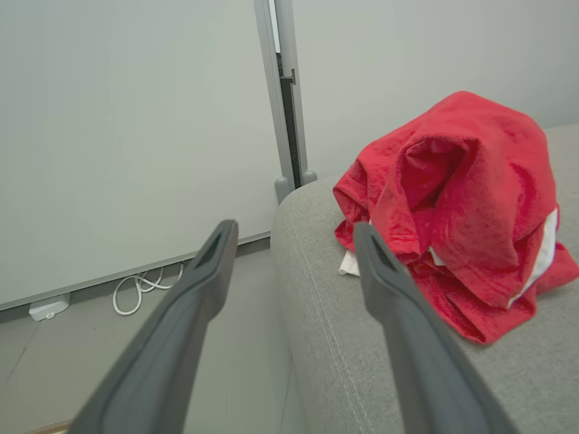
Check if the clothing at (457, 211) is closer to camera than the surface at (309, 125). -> Yes.
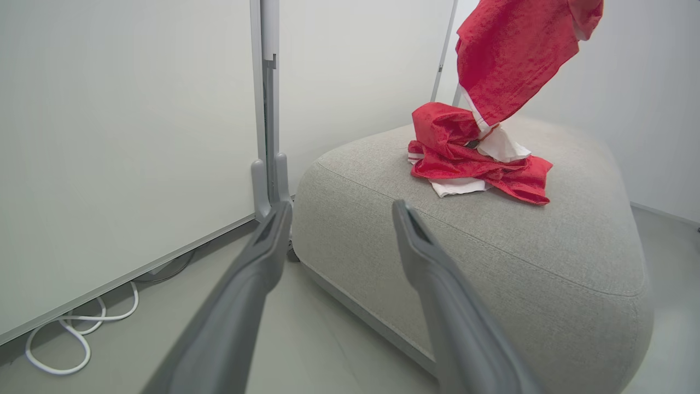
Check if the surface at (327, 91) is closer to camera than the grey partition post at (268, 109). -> No.
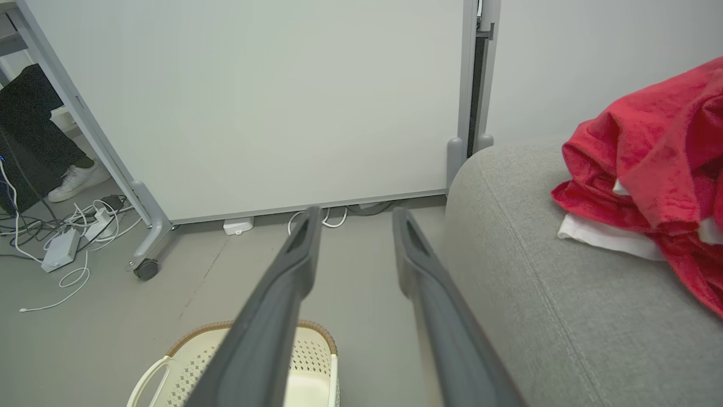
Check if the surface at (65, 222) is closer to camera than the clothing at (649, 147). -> No.
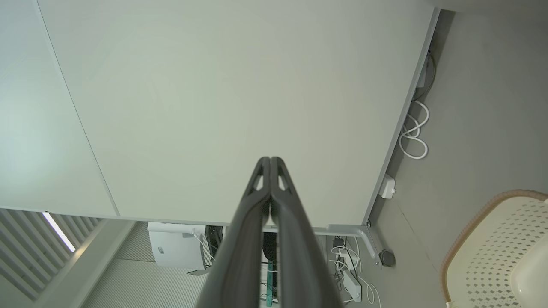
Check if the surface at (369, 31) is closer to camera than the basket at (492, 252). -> No.
